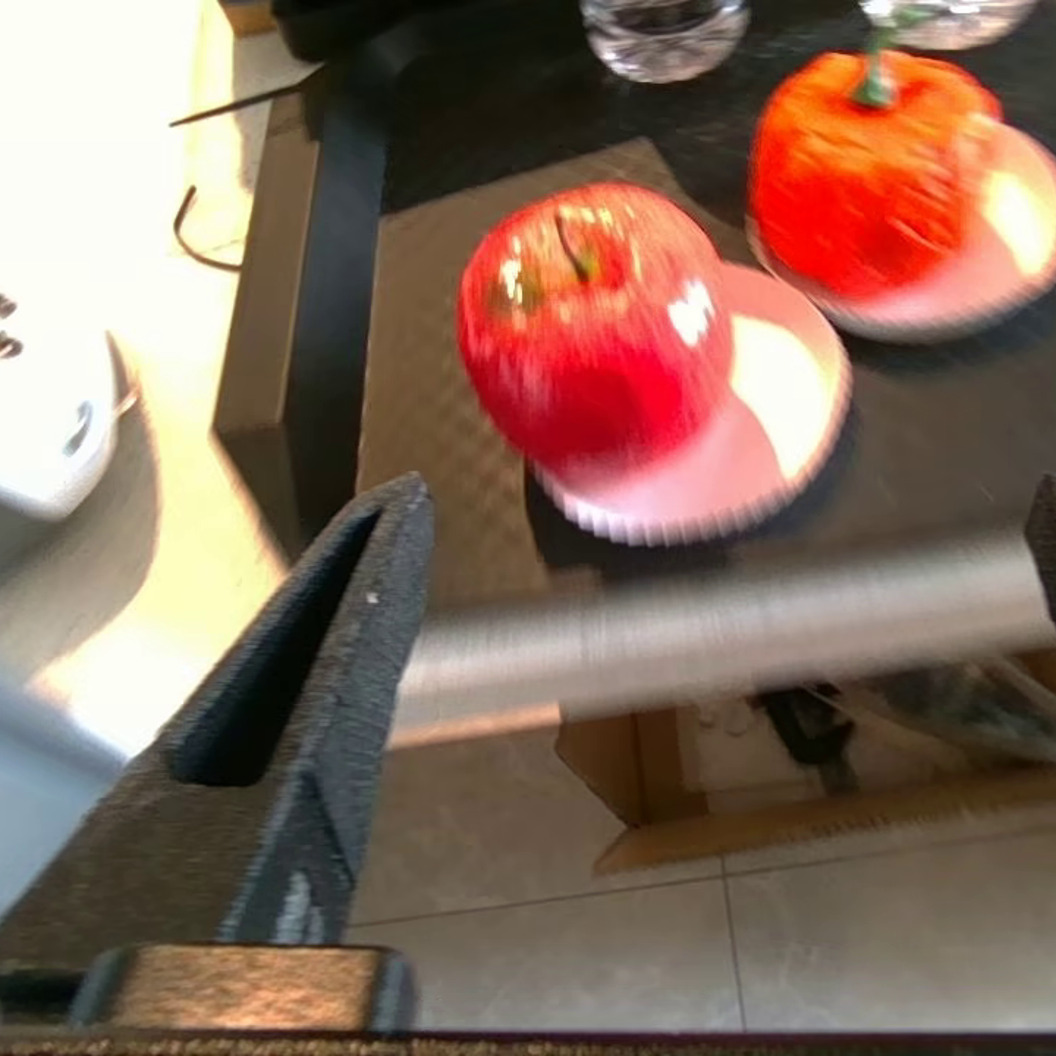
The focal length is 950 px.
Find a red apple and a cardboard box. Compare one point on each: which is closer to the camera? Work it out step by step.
Red apple: at (590, 291), depth ≈ 24.6 cm
Cardboard box: at (701, 808), depth ≈ 92.9 cm
Depths: 24.6 < 92.9
Closer to the camera: red apple
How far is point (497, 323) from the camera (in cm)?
25.0
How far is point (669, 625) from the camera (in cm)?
27.8
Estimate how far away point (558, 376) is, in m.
0.25
